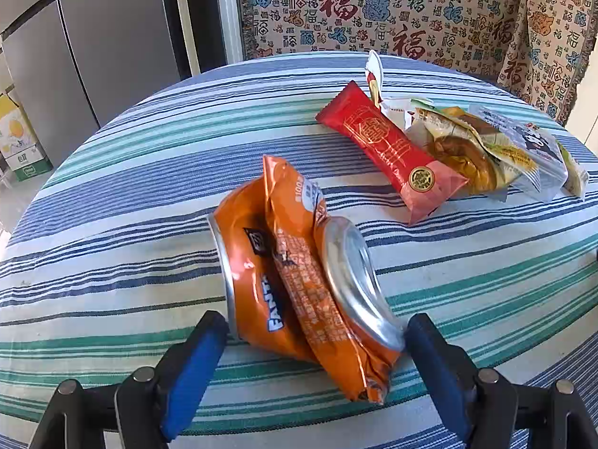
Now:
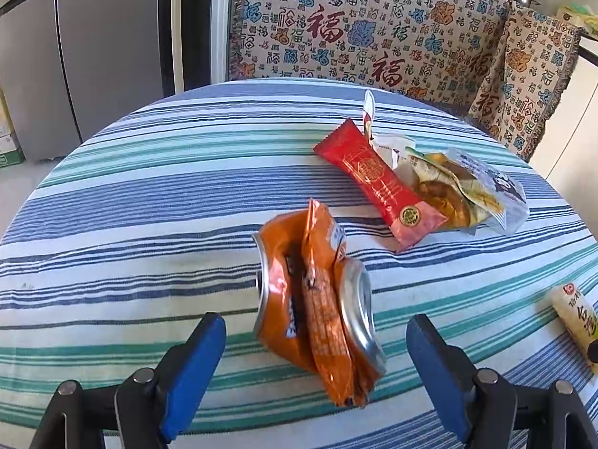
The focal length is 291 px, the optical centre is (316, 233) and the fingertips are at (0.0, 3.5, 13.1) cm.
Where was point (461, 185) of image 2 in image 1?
[482, 139]
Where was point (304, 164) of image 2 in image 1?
[305, 134]
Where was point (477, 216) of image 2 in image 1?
[504, 176]
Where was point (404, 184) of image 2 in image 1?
[414, 143]
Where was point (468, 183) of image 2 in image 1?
[491, 137]
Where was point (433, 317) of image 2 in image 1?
[454, 302]
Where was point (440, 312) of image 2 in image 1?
[464, 295]
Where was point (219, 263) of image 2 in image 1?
[198, 246]
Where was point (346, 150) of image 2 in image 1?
[347, 113]
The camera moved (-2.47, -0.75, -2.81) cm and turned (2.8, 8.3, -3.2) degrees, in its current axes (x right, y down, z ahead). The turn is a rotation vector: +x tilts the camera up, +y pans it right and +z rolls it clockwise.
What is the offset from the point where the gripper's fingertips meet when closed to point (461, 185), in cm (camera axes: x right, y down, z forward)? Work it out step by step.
Match in image 1: (482, 139)
Lens distortion: too large to triangulate
Depth ≈ 17.7 cm
Right of the camera ≈ 9.8 cm
Down from the camera ≈ -3.2 cm
Offset = (right, down, depth) - fingertips = (9.8, -3.2, 17.7) - (0.0, 3.5, 13.1) = (9.8, -6.7, 4.6) cm
Would closing now pinch that exact spot? no
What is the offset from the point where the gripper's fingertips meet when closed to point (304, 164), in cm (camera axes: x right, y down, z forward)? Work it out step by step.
Match in image 1: (305, 134)
Lens distortion: small
Corrected for the turn = (305, 134) rotated by (-2.8, -8.3, 3.2) degrees = (268, 147)
Shift in x = 268 - 304 = -36 px
Pixels from centre = 268 - 316 = -48 px
Depth = (focal length · move right - pixels from centre · move ahead) / shift = (291 · (-2.47) - (-48) · (-2.81)) / (-36) = (-718.77 - 134.88) / (-36) = -853.65 / (-36) = 23.7 cm
Right of the camera = (x - centre x) · depth / focal length = (304 - 316) · 23.7 / 291 = -1.0 cm
Down from the camera = (y - centre y) · depth / focal length = (164 - 233) · 23.7 / 291 = -5.6 cm
Offset = (right, down, depth) - fingertips = (-1.0, -5.6, 23.7) - (0.0, 3.5, 13.1) = (-1.0, -9.1, 10.6) cm
Would closing now pinch that exact spot? no
